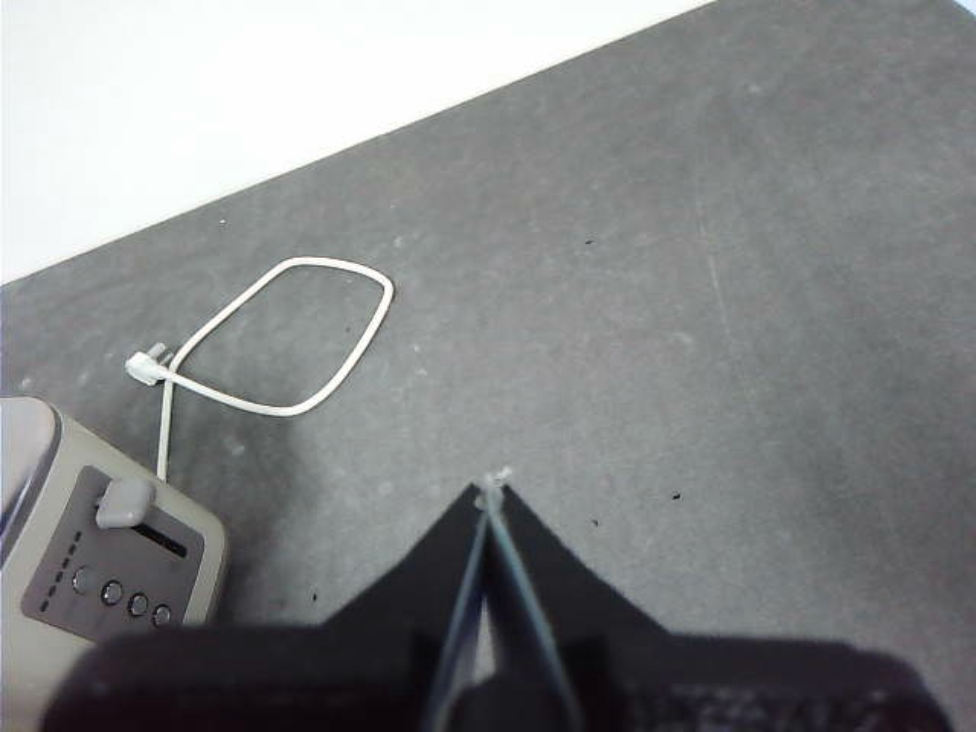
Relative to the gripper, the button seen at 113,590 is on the left.
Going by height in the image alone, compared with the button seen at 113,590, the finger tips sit higher.
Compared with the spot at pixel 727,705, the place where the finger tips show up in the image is higher.
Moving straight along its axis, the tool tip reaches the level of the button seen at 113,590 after 19 centimetres.
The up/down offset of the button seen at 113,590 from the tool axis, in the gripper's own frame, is 18 centimetres down.
